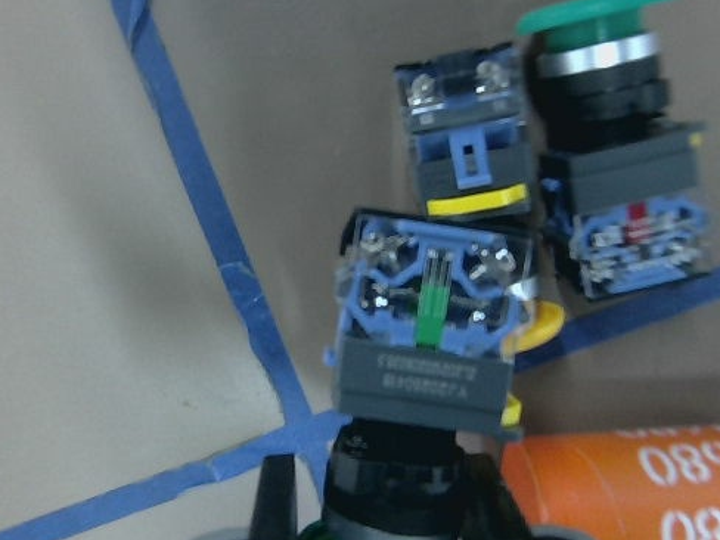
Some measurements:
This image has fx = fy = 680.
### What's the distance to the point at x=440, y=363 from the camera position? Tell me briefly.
It's roughly 14.1 centimeters from the lens.

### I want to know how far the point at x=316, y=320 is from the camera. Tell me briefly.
I'd estimate 21.2 centimeters.

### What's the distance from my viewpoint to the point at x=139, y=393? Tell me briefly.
About 21.3 centimeters from the camera.

